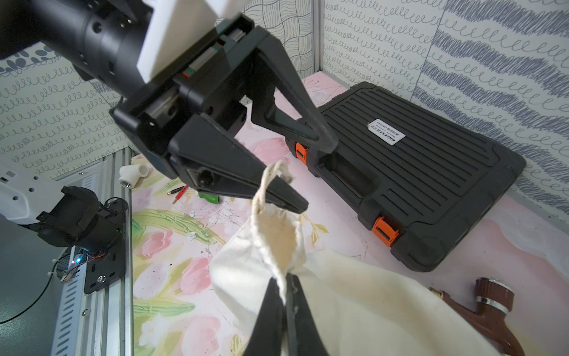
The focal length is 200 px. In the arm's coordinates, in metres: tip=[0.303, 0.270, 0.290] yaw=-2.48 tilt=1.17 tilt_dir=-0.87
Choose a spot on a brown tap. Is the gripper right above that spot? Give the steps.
Brown tap: at (492, 293)
Going straight down, the gripper lands at: (283, 287)
Offset right in the image ≈ 0.270 m
Offset up in the image ≈ 0.039 m (measured parallel to the ground, though from here the point appears below the landing spot)
Image right, in the arm's axes = (cos(yaw), sin(yaw)) = (cos(-2.48), sin(-2.48)) = (-0.789, -0.614)
Image up, in the arm's axes = (-sin(yaw), cos(yaw)) = (0.614, -0.789)
Move = offset right * image right + offset up * image up = 0.270 * (-0.789, -0.614) + 0.039 * (0.614, -0.789) = (-0.189, -0.197) m
New position = tip + move = (0.303, 0.270) + (-0.189, -0.197) = (0.114, 0.073) m
Length of the move = sqrt((-0.189)^2 + (-0.197)^2) = 0.273 m
Lined up (within 0.02 m)? 0.273 >= 0.02, so no
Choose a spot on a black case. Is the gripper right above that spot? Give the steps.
Black case: at (431, 182)
Going straight down, the gripper lands at: (283, 287)
Offset right in the image ≈ 0.233 m
Offset up in the image ≈ 0.186 m
Image right, in the arm's axes = (cos(yaw), sin(yaw)) = (cos(-2.48), sin(-2.48)) = (-0.789, -0.614)
Image up, in the arm's axes = (-sin(yaw), cos(yaw)) = (0.614, -0.789)
Move = offset right * image right + offset up * image up = 0.233 * (-0.789, -0.614) + 0.186 * (0.614, -0.789) = (-0.070, -0.290) m
New position = tip + move = (0.303, 0.270) + (-0.070, -0.290) = (0.233, -0.020) m
Length of the move = sqrt((-0.070)^2 + (-0.290)^2) = 0.298 m
Lined up (within 0.02 m)? 0.298 >= 0.02, so no
